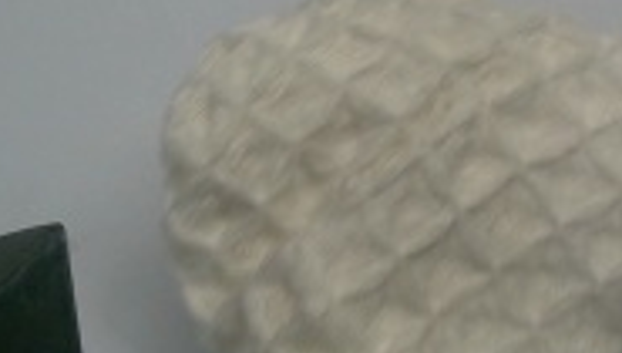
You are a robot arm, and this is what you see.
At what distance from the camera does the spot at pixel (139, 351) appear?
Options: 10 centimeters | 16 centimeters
16 centimeters
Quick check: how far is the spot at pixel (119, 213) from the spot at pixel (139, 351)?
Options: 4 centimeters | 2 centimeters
4 centimeters
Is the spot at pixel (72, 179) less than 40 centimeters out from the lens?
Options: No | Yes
Yes
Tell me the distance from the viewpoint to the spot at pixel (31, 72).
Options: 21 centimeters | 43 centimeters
21 centimeters
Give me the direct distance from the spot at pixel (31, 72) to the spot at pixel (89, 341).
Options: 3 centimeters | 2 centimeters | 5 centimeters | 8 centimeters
8 centimeters
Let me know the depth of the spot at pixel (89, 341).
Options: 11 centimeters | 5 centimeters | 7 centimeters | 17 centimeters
17 centimeters
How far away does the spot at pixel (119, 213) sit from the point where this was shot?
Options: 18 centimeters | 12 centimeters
18 centimeters
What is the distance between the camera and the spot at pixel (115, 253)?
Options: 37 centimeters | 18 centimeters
18 centimeters
